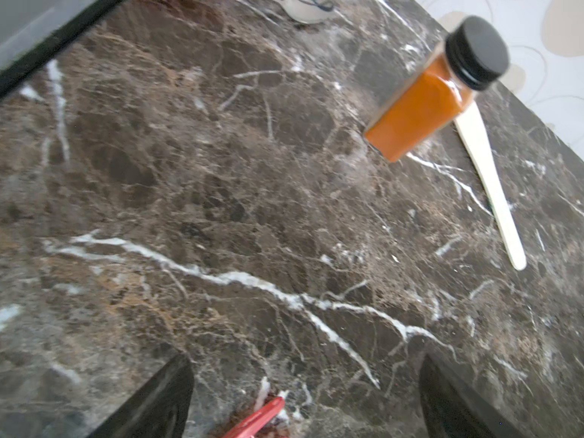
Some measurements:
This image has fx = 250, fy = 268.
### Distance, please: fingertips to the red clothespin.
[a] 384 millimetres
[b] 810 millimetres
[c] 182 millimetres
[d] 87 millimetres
[d]

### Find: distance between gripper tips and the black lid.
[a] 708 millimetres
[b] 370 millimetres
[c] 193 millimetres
[c]

